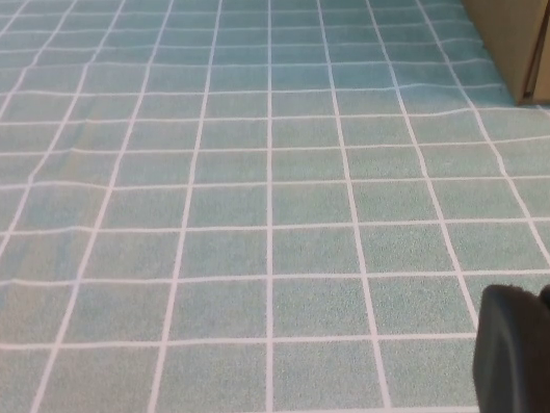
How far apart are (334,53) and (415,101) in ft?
0.32

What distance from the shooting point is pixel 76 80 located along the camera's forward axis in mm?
490

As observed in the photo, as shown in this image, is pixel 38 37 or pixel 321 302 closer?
pixel 321 302

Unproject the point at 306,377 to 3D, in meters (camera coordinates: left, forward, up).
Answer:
(-0.013, 0.272, -0.073)

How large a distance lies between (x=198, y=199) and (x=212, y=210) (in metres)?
0.01

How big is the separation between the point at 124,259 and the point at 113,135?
125 millimetres

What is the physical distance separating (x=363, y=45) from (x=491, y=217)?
0.24m

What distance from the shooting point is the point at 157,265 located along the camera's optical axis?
328 mm

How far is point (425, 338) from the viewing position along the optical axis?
0.941 feet

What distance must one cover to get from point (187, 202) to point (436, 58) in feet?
0.85

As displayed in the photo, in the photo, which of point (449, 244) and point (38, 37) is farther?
point (38, 37)

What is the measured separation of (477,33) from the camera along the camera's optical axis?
21.49 inches

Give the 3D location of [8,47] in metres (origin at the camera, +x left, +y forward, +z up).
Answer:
(0.224, 0.539, 0.135)

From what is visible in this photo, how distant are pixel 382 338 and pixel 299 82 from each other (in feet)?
0.83

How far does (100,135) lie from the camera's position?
0.43 m

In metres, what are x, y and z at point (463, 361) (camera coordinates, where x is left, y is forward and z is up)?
(-0.082, 0.277, -0.068)

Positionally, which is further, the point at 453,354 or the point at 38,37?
the point at 38,37

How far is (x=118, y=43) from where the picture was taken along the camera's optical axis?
1.783 feet

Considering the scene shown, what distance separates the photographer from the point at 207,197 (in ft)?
1.22

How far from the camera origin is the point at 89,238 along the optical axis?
34.6cm

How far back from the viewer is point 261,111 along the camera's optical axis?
451 mm
